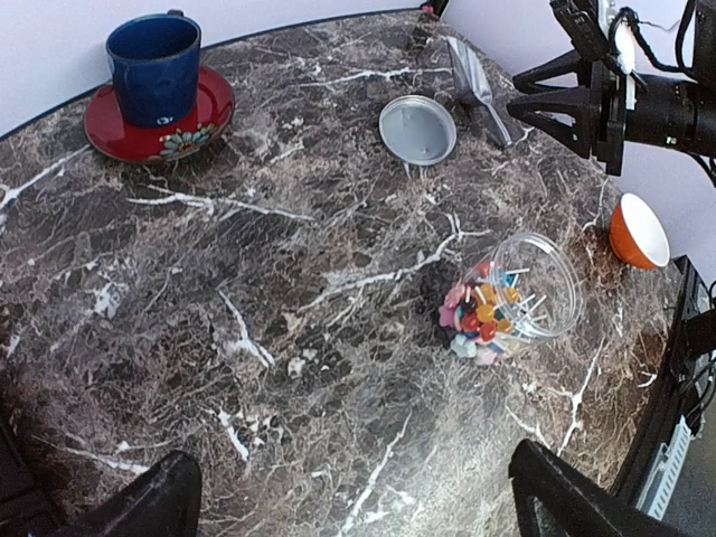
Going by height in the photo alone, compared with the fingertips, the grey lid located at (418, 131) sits higher.
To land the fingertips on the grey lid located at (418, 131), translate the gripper 7.7 centimetres to the right, 6.3 centimetres up and 39.0 centimetres forward.
